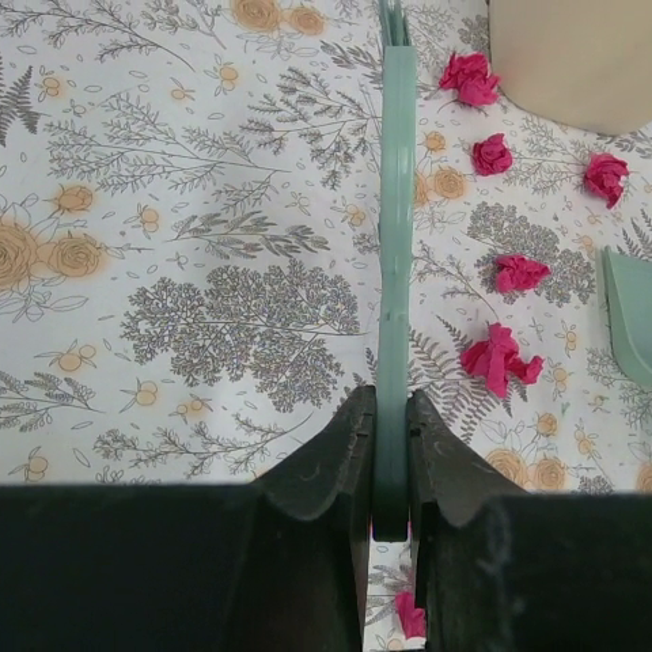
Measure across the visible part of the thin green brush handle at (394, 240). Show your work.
Physical span ≈ 13.5 cm
Edges: (389, 540), (398, 47)
Apparent span = √((398 - 389)² + (540 - 47)²) = 493 px
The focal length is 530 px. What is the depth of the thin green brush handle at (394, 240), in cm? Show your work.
Depth = focal length × physical span / apparent span = 530 × 13.5 / 493 = 14.5 cm
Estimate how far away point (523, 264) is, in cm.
42.3
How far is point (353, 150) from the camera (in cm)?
41.8
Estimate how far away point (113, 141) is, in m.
0.354
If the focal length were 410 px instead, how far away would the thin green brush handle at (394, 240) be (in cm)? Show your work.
Depth = focal length × physical span / apparent span = 410 × 13.5 / 493 = 11.2 cm
